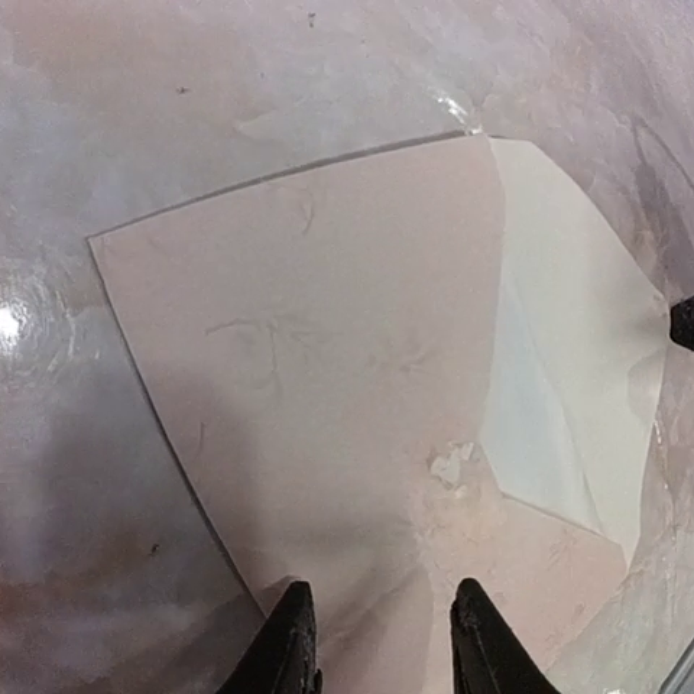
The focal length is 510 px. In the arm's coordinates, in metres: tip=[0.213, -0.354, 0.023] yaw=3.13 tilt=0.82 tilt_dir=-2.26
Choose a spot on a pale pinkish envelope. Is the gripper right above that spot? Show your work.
Pale pinkish envelope: pixel (307, 314)
Spot straight below the gripper: (345, 582)
Error right in the image ≈ -0.009 m
Error up in the image ≈ 0.060 m
Image right, in the arm's axes = (cos(yaw), sin(yaw)) = (cos(3.13), sin(3.13)) = (-1.000, 0.012)
Image up, in the arm's axes = (-sin(yaw), cos(yaw)) = (-0.012, -1.000)
Move = error right × image right + error up × image up = -0.009 × (-1.000, 0.012) + 0.060 × (-0.012, -1.000) = (0.008, -0.060) m
Target = tip + move = (0.213, -0.354) + (0.008, -0.060) = (0.221, -0.414) m
Length of the move = √(0.008² + (-0.060)²) = 0.061 m
Lined up (within 0.02 m)? 0.061 ≥ 0.02, so no
